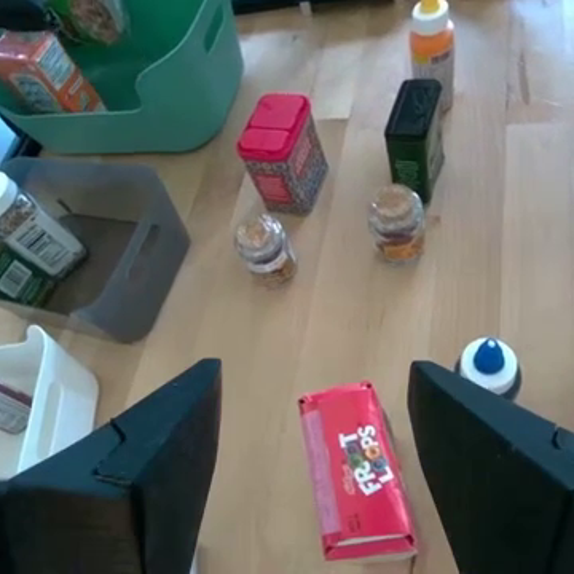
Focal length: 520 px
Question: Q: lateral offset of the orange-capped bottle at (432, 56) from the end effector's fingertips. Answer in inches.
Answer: right 4.9 in

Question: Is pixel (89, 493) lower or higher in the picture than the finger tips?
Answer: lower

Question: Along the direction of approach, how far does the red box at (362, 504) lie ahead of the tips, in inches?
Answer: 3.1 in

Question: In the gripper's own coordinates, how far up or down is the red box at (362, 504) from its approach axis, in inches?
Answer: down 4.2 in

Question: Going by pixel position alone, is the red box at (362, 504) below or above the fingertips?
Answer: below

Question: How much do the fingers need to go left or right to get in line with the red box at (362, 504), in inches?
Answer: right 1.2 in

